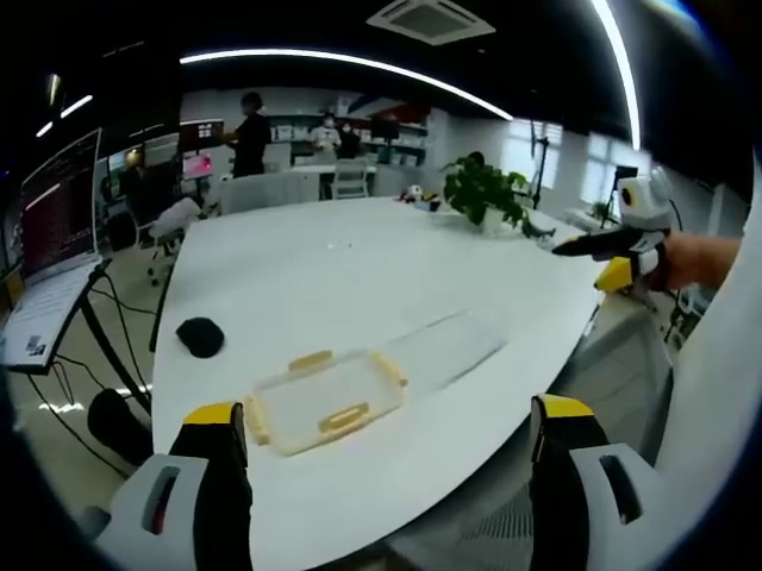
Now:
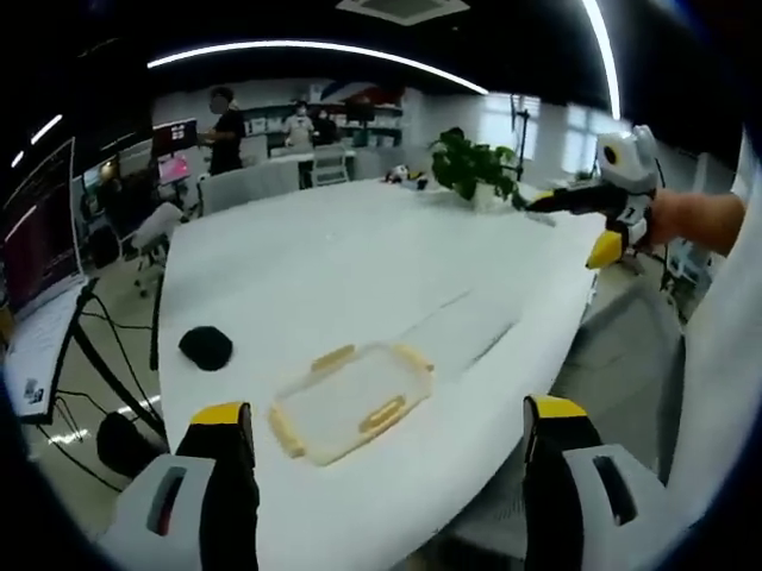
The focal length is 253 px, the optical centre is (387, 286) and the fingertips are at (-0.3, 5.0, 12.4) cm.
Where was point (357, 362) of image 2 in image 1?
[337, 367]
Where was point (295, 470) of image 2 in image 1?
[259, 456]
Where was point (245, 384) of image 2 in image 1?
[231, 374]
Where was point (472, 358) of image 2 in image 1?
[450, 377]
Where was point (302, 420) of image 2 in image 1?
[276, 412]
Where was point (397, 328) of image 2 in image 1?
[385, 336]
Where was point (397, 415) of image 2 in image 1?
[361, 421]
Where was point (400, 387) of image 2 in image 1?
[370, 395]
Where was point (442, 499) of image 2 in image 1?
[399, 505]
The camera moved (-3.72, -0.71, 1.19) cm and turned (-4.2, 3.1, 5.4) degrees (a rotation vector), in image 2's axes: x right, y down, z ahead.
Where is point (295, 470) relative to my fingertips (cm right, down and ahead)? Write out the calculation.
In image 1: (259, 456)
Lens distortion: too large to triangulate
Depth by eye: about 19.5 cm
Right of the camera: about -9.4 cm
Down from the camera: about 18.8 cm
Offset = (right, down, depth) - fingertips = (-9.4, 18.8, 19.5) - (-0.3, 5.0, 12.4) = (-9.1, 13.8, 7.1) cm
Between the fingers? no
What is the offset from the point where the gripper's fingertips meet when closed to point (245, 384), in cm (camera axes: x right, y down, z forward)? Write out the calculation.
In image 1: (231, 374)
Lens distortion: too large to triangulate
Depth by eye: about 27.5 cm
Right of the camera: about -18.5 cm
Down from the camera: about 12.8 cm
Offset = (right, down, depth) - fingertips = (-18.5, 12.8, 27.5) - (-0.3, 5.0, 12.4) = (-18.2, 7.8, 15.1) cm
Between the fingers? no
